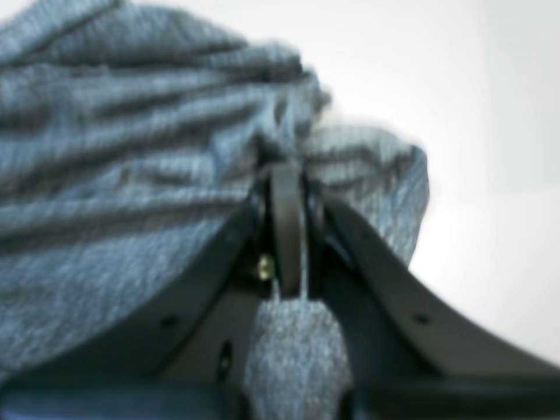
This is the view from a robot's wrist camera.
Of the point at 429,256 and the point at 433,38, the shallower in depth is the point at 429,256.
Measured in 3D, the distance from the point at 429,256 to the point at 433,38 is 0.16 metres.
Relative to the camera, the point at 538,93 sits at a depth of 0.22 metres.
The point at 438,38 has a depth from the camera of 0.23 metres.
The segment joining the point at 547,324 and the point at 508,224 has a length of 0.06 metres.
Relative to the camera, the point at 508,224 sits at a depth of 0.19 metres.
The depth of the point at 419,112 is 0.21 metres.
From the lens, the point at 547,324 is about 0.18 metres away.
